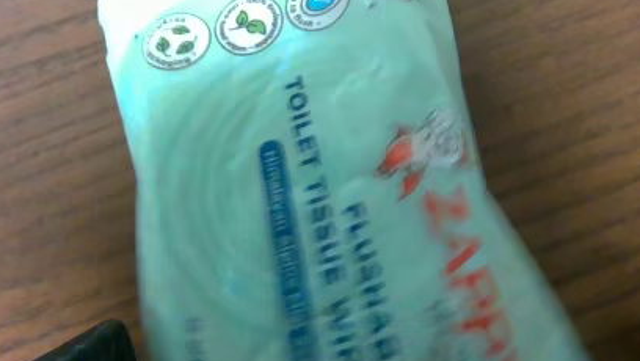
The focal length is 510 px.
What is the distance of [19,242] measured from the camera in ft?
0.442

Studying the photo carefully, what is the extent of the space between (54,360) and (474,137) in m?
0.091

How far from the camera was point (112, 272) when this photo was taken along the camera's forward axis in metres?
0.126

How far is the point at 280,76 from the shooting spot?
99 millimetres

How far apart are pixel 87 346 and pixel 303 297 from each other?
3.5 centimetres

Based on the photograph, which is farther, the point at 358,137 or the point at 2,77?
the point at 2,77

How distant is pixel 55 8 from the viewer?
0.520 feet

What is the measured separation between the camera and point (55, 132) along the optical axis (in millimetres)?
144

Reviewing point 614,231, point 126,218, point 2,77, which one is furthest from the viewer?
point 2,77

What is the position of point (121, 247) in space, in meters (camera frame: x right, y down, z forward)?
(-0.047, 0.016, 0.128)

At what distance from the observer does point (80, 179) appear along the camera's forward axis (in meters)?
0.137

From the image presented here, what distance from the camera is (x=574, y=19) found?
12.0 centimetres

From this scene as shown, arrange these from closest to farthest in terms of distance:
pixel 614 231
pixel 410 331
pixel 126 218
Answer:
1. pixel 410 331
2. pixel 614 231
3. pixel 126 218

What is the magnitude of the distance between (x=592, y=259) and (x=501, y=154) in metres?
0.030

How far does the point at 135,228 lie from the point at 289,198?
53 mm

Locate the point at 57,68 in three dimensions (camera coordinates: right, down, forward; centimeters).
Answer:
(-7.3, -3.1, 15.1)

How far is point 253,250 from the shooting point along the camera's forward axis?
92mm

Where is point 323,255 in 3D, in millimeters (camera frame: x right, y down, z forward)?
(1, 13, 88)

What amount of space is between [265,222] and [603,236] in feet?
0.231

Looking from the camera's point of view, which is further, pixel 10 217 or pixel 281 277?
pixel 10 217

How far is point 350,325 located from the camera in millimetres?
84

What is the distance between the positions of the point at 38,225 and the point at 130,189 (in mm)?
25

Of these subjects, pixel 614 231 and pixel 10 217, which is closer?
pixel 614 231
